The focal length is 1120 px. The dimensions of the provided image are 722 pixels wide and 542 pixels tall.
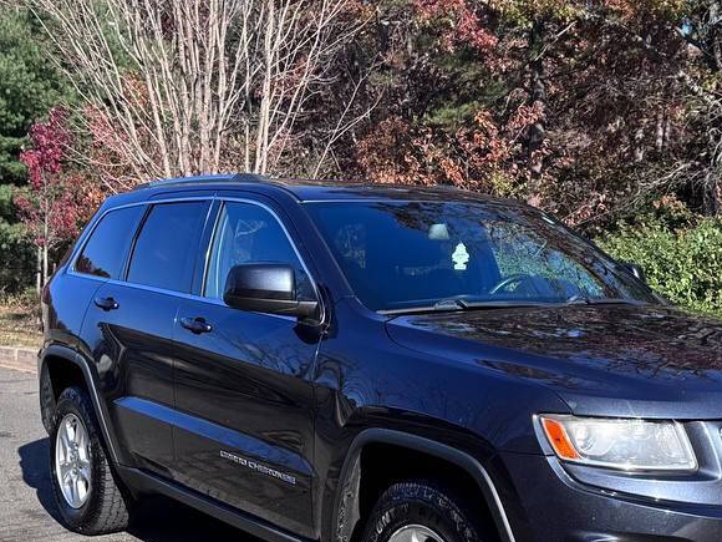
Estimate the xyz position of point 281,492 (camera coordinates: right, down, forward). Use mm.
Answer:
(-303, 859, 4340)

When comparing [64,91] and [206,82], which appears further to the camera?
[64,91]

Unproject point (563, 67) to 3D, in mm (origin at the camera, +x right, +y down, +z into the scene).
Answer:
(2620, -2612, 14501)

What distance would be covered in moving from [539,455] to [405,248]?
5.08 ft

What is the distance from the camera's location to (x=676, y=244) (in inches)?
305

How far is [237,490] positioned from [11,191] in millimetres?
19641

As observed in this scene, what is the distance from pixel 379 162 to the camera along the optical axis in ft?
51.3

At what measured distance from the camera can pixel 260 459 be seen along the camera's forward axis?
4.45 meters

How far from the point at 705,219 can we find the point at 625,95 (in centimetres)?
479

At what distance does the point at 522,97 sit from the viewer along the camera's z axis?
1510 cm

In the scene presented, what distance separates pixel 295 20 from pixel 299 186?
967cm

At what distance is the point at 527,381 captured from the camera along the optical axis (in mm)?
3339

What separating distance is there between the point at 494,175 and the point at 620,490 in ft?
33.4

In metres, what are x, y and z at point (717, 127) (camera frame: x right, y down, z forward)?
(4.41, -1.77, 13.67)

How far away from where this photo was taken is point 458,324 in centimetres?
396

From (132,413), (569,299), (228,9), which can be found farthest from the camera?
(228,9)

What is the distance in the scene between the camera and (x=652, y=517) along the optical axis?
3.07 metres

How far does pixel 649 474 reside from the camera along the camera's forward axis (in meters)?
3.14

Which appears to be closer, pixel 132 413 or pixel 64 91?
pixel 132 413

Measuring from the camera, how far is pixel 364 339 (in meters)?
3.99

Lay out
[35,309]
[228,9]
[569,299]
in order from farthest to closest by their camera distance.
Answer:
[35,309], [228,9], [569,299]

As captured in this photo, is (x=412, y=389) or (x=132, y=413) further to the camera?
(x=132, y=413)

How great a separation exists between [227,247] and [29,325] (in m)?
16.0
